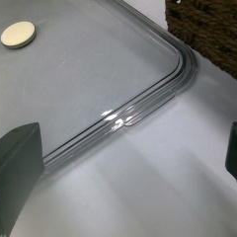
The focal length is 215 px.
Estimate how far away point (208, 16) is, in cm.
13.8
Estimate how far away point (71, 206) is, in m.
0.123
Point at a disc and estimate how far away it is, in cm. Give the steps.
Pixel: (18, 34)
Edges: (1, 40), (36, 29)
Apparent size = sqrt((36 - 1)^2 + (40 - 29)^2) = 37 px
Actual size: about 3.6 cm
Distance from the camera = focal length * actual size / apparent size = 215 * 3.6 / 37 = 20.9 cm
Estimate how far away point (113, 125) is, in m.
0.144
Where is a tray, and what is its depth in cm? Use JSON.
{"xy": [143, 112], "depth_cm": 14.4}
